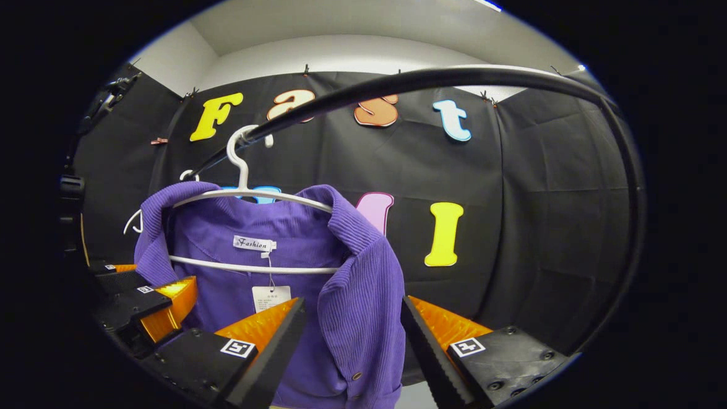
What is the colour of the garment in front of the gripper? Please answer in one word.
Purple
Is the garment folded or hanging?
The garment is hanging on a white hanger.
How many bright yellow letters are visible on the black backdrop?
There are two bright yellow letters on the black backdrop.
Could you estimate how far pixel (355, 118) is from the camera?
79.8cm
